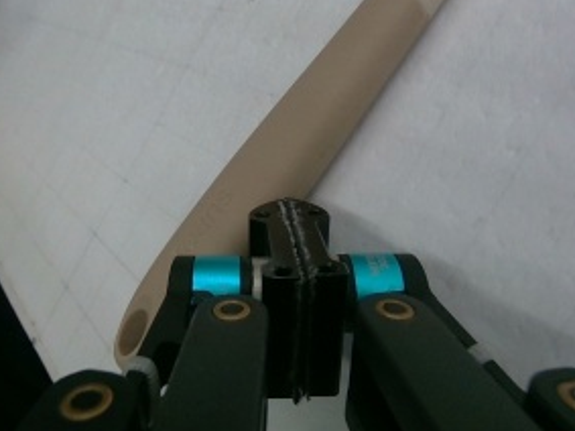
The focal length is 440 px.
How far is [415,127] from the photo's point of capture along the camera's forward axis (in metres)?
0.106

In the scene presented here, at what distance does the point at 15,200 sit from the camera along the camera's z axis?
0.208m

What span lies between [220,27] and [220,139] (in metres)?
0.047

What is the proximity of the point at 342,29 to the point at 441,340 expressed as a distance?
0.277 ft

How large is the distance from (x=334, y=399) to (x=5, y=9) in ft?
1.208

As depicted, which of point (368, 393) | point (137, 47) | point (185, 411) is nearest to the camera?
point (185, 411)

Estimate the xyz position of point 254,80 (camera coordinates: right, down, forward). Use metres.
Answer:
(-0.011, -0.043, 0.139)

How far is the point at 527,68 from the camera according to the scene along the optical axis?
0.096 meters

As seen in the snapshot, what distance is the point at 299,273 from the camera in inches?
2.94

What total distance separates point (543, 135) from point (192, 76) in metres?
0.113

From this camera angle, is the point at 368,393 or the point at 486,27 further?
the point at 486,27

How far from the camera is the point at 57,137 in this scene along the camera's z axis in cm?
20.2

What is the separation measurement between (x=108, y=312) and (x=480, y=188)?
118mm

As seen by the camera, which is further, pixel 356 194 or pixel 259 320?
pixel 356 194

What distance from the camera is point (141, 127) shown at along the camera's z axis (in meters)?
0.166

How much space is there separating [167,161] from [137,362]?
95 millimetres

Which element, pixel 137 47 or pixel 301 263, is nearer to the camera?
pixel 301 263

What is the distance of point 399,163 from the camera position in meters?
0.105

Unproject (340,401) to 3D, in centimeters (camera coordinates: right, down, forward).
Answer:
(1.1, 4.0, 9.5)

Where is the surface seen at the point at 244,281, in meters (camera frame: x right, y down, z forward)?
(-0.008, 0.012, 0.082)

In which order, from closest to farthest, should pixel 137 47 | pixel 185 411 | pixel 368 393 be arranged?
pixel 185 411, pixel 368 393, pixel 137 47

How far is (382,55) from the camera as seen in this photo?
0.109 meters

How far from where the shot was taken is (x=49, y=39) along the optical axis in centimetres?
24.5
